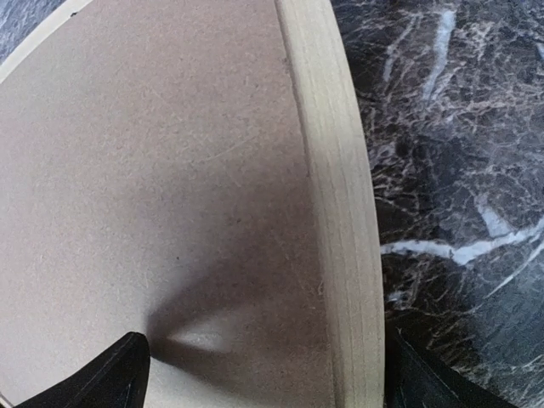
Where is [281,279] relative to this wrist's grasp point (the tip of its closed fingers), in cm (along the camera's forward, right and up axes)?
(0.5, 0.6, 2.6)

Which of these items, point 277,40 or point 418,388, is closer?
point 418,388

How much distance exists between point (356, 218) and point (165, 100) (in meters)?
0.084

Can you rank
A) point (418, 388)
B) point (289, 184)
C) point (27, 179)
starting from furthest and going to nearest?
point (27, 179), point (289, 184), point (418, 388)

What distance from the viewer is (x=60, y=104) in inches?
4.82

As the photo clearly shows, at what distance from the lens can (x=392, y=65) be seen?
0.090 metres

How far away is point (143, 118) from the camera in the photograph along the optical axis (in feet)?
0.356

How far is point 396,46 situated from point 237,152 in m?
0.071

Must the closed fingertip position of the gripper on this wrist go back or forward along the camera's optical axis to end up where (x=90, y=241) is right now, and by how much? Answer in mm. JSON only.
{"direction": "forward", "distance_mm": 20}

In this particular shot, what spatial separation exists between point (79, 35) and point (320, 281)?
17.0 centimetres

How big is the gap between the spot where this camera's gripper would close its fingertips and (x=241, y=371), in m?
0.019

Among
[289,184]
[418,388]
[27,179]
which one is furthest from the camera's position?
[27,179]

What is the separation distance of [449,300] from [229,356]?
8.6cm

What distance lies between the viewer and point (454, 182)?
0.284 feet

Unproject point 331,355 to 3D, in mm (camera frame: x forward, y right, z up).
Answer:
(94, 24, -55)

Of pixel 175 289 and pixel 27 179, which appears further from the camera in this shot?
pixel 27 179

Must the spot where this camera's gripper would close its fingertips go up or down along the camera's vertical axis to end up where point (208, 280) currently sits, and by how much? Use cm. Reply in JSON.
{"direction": "up", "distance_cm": 2.4}

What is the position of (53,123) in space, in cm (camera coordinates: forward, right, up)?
(12.3, -11.2, 4.3)

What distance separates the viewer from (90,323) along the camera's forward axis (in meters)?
0.113

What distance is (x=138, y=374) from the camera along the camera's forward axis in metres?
0.084

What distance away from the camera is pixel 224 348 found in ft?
0.338

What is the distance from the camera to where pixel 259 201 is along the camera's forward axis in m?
0.099

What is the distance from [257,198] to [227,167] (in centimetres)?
1.5

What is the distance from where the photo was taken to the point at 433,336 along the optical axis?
0.091 m

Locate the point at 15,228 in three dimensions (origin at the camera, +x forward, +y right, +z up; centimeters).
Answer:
(12.8, -14.7, -1.4)
